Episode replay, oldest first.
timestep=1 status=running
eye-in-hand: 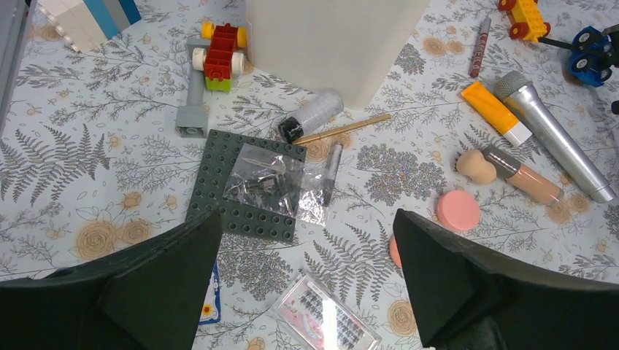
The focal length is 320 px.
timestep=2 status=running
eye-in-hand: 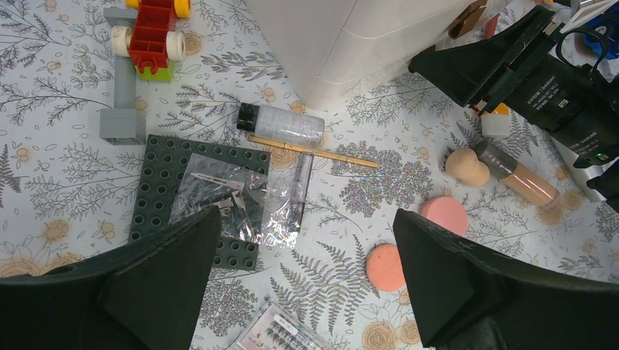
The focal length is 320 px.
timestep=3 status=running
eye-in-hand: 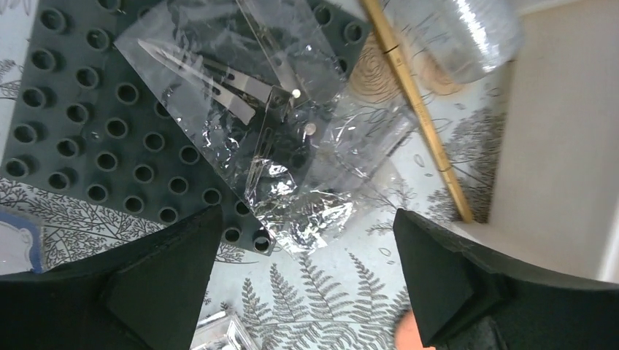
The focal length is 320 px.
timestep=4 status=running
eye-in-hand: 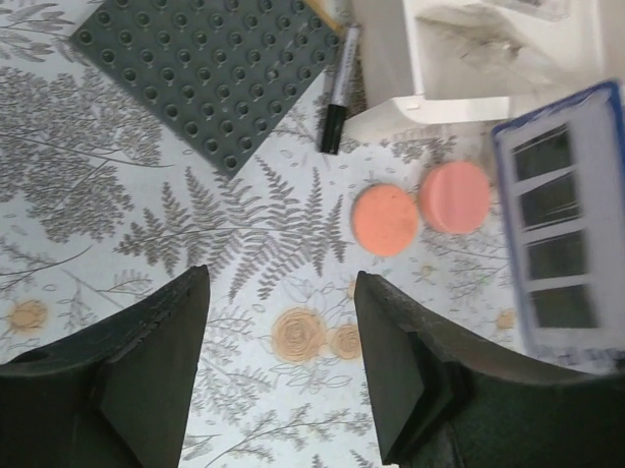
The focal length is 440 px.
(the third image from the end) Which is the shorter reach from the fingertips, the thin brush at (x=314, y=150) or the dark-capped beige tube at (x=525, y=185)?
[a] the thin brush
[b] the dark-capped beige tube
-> [a]
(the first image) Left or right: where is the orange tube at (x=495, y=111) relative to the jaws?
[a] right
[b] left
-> [a]
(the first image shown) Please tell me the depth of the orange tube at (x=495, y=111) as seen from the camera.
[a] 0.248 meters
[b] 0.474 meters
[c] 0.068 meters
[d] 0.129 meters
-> [b]
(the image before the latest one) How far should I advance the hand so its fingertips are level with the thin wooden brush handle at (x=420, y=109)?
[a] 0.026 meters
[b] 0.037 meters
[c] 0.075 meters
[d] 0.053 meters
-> [d]
